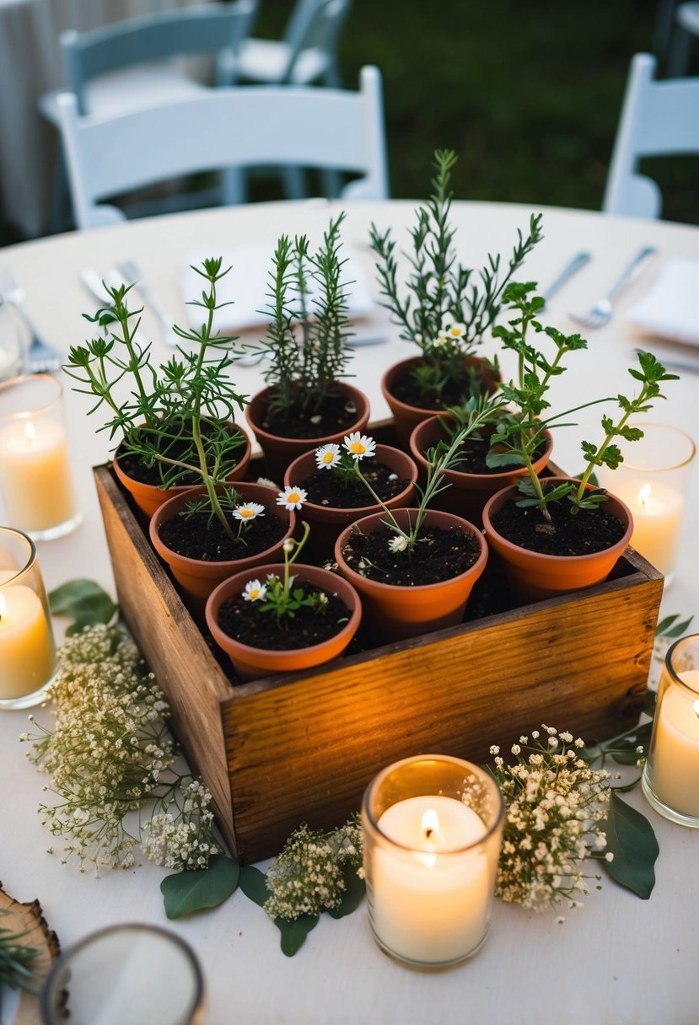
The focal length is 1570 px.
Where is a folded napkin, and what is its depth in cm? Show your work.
Pixel: (257, 288)
Endpoints: (181, 288), (368, 286)
Size in pixels = sqrt((368 - 181)**2 + (288 - 286)**2) = 187 px
Physical size ~ 16.9 cm
Depth = focal length * physical size / size in pixels = 1570 * 16.9 / 187 = 141.9 cm
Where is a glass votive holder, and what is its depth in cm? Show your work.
Pixel: (432, 857)
Endpoints: (427, 968), (433, 754)
Size in pixels = sqrt((433 - 427)**2 + (968 - 754)**2) = 214 px
Physical size ~ 11.9 cm
Depth = focal length * physical size / size in pixels = 1570 * 11.9 / 214 = 87.3 cm
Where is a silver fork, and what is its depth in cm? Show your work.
Pixel: (150, 299)
Endpoints: (125, 260), (179, 343)
Size in pixels = sqrt((179 - 125)**2 + (343 - 260)**2) = 99 px
Physical size ~ 9.0 cm
Depth = focal length * physical size / size in pixels = 1570 * 9.0 / 99 = 142.7 cm
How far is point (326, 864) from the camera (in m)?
0.912
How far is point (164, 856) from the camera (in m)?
0.935
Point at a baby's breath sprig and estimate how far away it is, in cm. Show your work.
Pixel: (115, 762)
Endpoints: (75, 635), (157, 862)
Size in pixels = sqrt((157 - 75)**2 + (862 - 635)**2) = 241 px
Physical size ~ 14.9 cm
Depth = focal length * physical size / size in pixels = 1570 * 14.9 / 241 = 97.1 cm
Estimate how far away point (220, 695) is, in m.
0.873
